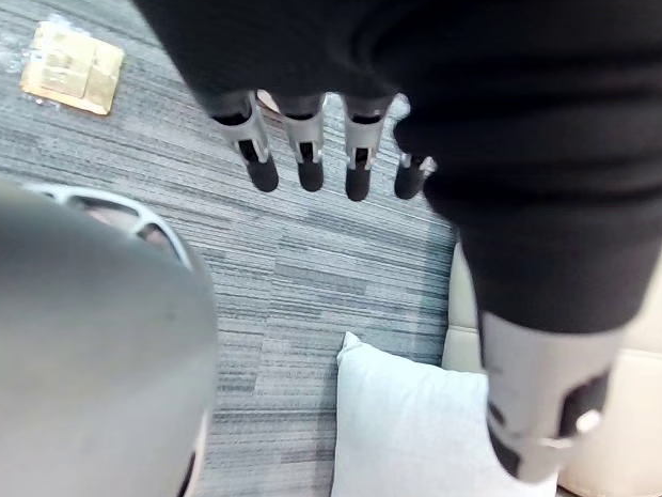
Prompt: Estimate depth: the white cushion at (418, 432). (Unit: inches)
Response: Close to 19.1 inches.

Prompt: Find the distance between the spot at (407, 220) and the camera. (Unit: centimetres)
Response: Roughly 70.0 centimetres from the viewpoint.

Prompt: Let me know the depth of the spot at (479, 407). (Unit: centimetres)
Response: 43.6 centimetres from the camera.

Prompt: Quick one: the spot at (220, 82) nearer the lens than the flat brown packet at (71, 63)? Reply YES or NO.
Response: YES

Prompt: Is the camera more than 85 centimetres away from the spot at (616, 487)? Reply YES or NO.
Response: NO

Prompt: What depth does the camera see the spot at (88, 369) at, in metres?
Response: Estimated at 0.110 metres.

